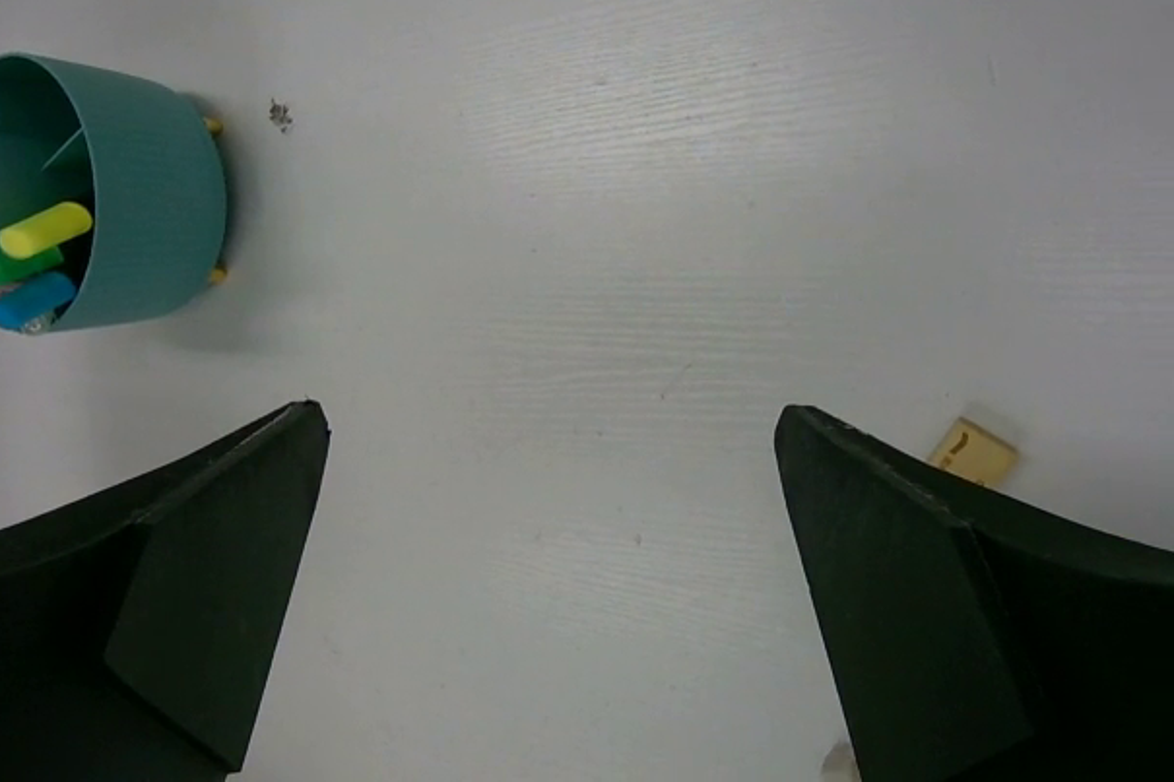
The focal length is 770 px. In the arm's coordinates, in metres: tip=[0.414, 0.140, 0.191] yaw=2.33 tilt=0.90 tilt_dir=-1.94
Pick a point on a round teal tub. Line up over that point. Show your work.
Round teal tub: pixel (51, 130)
Going straight down, the gripper lands at: (769, 336)
Offset right in the image ≈ -0.385 m
Offset up in the image ≈ 0.107 m
Image right, in the arm's axes = (cos(yaw), sin(yaw)) = (cos(2.33), sin(2.33)) = (-0.688, 0.725)
Image up, in the arm's axes = (-sin(yaw), cos(yaw)) = (-0.725, -0.688)
Move = offset right · image right + offset up · image up = -0.385 · (-0.688, 0.725) + 0.107 · (-0.725, -0.688) = (0.187, -0.353) m
Goal = tip + move = (0.414, 0.140) + (0.187, -0.353) = (0.601, -0.213) m
Distance to move = √(0.187² + (-0.353)²) = 0.399 m
Lined up to begin with (within 0.02 m)? 0.399 ≥ 0.02, so no
